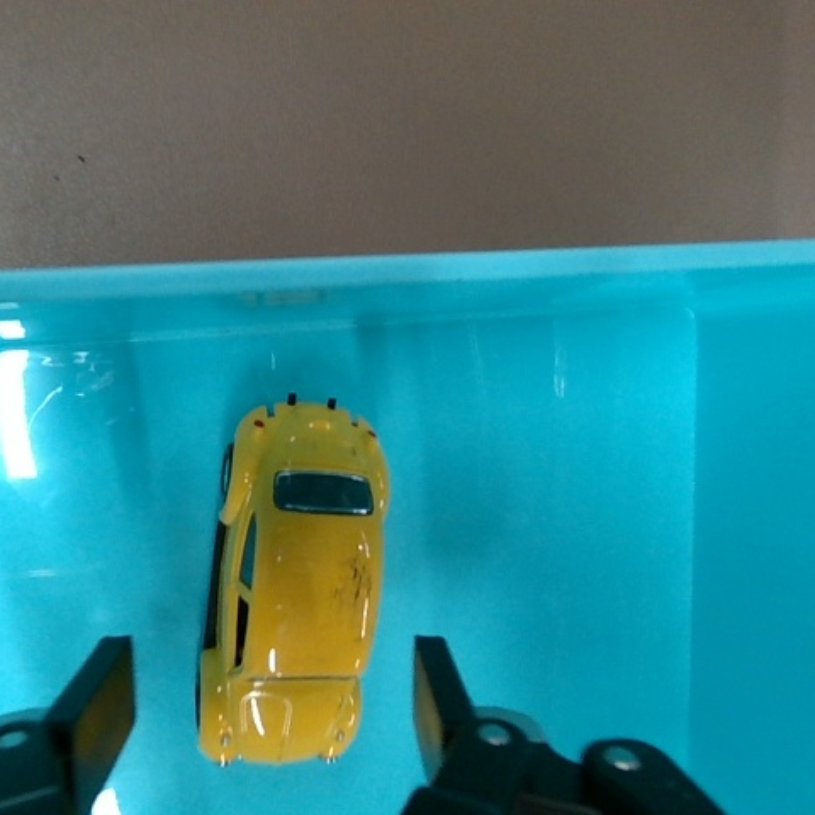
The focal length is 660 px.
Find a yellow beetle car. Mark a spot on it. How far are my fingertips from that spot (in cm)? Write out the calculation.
Where the fingertips would meet: at (272, 663), depth ≈ 16.4 cm
Yellow beetle car: at (299, 542), depth ≈ 16.8 cm
Ahead = object depth − fingertip depth = 16.8 − 16.4 = 0.4 cm
Right of the fingertips ≈ 0.7 cm
Down from the fingertips ≈ -3.0 cm
Straight-line distance = √(ahead² + right² + down²) = √(0.4² + 0.7² + (-3.0)²) = 3.1 cm
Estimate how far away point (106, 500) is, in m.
0.19
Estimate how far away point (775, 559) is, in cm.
21.7
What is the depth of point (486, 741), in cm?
11.0
